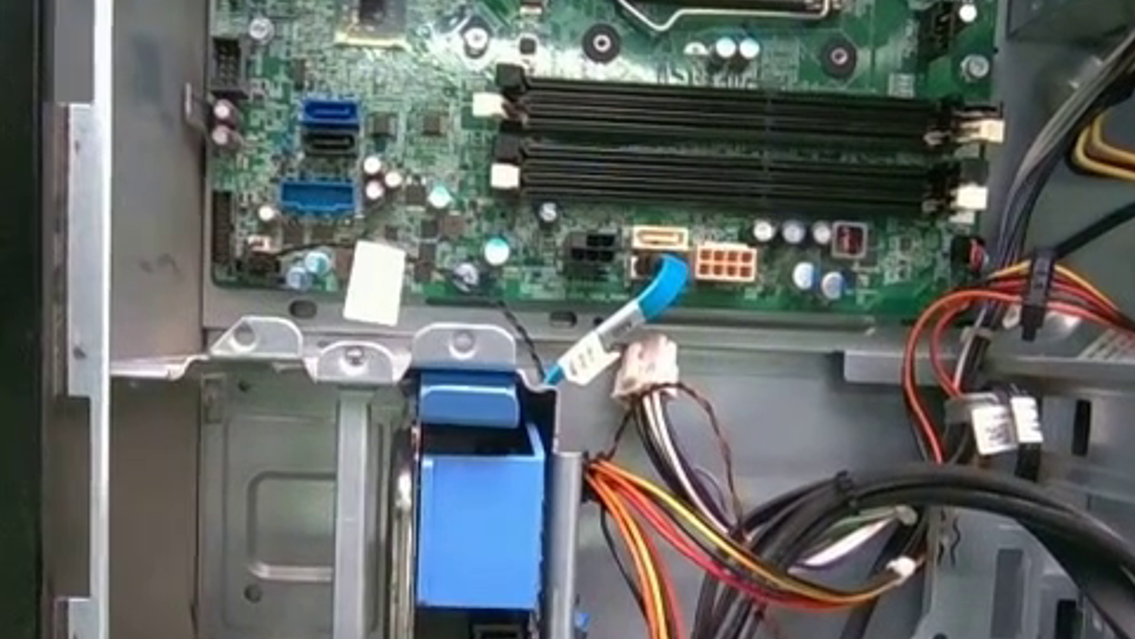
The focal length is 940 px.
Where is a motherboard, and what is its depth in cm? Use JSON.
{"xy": [540, 62], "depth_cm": 29.5}
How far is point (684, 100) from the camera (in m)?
0.293
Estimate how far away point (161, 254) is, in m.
0.257
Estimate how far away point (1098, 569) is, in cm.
22.0
